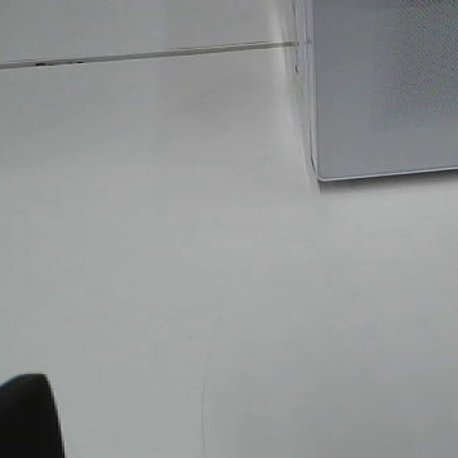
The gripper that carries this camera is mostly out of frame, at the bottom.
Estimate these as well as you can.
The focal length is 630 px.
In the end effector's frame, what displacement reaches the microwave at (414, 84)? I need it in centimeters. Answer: 8.1 cm to the right / 4.1 cm up / 38.5 cm forward.
